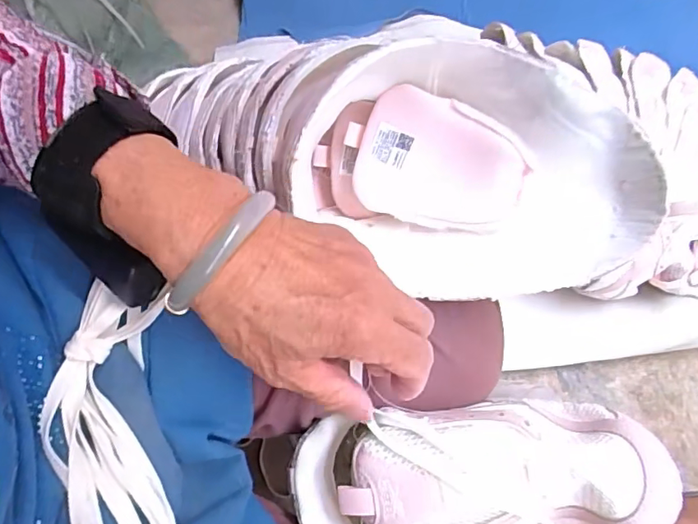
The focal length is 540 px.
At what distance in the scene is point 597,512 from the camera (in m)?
0.308

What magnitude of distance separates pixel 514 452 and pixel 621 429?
0.215ft

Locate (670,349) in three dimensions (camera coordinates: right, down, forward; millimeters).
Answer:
(401, 109, 676)

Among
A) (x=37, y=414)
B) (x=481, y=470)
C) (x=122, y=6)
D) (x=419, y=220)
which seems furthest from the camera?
(x=122, y=6)

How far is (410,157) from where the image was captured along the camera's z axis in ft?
1.124

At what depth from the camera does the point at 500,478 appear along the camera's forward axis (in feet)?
0.996

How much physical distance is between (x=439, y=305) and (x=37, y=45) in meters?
0.231

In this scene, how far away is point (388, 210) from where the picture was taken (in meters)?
0.350

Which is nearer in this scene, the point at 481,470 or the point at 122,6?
the point at 481,470

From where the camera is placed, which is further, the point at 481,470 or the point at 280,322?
the point at 481,470

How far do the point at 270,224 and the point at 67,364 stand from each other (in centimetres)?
14.5

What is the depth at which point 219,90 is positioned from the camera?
39.9 centimetres

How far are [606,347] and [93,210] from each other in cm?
63.1

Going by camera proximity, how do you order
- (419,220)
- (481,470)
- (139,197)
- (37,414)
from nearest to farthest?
(139,197), (37,414), (481,470), (419,220)

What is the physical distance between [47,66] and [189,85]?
216mm

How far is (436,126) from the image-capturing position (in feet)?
1.086

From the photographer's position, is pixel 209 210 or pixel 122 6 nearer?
pixel 209 210

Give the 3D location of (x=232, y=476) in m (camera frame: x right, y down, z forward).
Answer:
(-0.073, 0.134, 0.338)

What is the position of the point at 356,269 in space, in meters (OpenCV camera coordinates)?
(0.003, 0.003, 0.239)

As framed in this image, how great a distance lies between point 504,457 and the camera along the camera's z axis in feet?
1.005

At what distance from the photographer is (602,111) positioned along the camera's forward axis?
0.293 meters

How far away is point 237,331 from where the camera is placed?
224 mm

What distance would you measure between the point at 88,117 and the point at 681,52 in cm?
97.0
